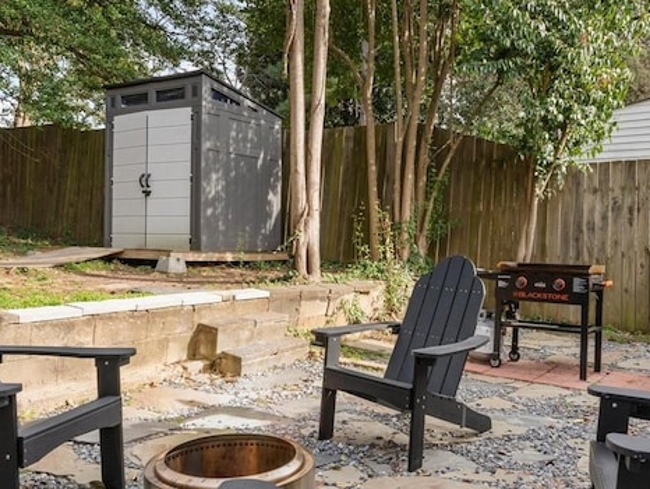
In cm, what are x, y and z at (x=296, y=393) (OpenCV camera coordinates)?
(-18, 96, 390)

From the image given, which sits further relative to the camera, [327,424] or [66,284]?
[66,284]

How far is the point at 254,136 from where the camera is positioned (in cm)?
748

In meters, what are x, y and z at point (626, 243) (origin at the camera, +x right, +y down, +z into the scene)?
(3.01, -0.01, 5.87)

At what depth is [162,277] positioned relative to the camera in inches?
234

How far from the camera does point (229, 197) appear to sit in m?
7.12

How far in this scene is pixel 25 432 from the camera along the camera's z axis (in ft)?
6.63

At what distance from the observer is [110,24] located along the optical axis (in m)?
9.29

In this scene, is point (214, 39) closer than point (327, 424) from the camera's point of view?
No

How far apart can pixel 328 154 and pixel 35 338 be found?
16.6 ft

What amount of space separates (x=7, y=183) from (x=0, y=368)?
28.7 ft

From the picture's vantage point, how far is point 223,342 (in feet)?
14.2

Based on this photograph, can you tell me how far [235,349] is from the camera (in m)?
4.32

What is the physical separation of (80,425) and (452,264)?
2.02 metres

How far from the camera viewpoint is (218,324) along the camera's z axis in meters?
4.34

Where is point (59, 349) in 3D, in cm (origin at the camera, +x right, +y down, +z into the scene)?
(-105, 42, 247)

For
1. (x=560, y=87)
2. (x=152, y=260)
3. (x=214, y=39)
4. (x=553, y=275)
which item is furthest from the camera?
(x=214, y=39)

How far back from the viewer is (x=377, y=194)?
7153 mm

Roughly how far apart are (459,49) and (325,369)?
483cm

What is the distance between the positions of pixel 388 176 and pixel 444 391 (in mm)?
4675

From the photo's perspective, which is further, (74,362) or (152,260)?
(152,260)

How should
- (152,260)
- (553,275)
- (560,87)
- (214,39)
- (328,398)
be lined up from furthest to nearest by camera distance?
(214,39)
(152,260)
(560,87)
(553,275)
(328,398)

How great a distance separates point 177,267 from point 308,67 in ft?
13.6
